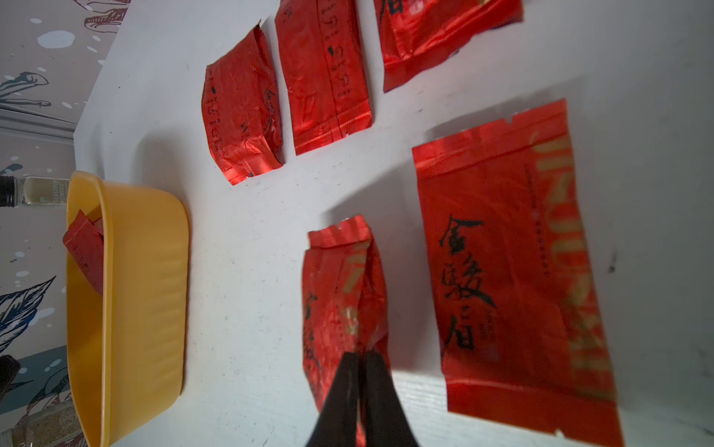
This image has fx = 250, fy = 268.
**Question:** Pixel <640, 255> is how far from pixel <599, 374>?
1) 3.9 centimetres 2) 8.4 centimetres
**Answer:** 1) 3.9 centimetres

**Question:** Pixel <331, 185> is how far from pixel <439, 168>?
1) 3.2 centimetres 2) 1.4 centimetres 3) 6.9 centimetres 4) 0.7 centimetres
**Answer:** 3) 6.9 centimetres

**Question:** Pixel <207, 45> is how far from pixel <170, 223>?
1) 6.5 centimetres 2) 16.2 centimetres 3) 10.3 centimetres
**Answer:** 2) 16.2 centimetres

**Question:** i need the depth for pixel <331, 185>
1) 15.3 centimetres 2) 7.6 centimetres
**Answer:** 1) 15.3 centimetres

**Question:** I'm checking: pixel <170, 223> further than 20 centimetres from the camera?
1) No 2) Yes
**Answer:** 2) Yes

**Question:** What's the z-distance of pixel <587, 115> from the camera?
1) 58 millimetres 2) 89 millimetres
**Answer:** 2) 89 millimetres

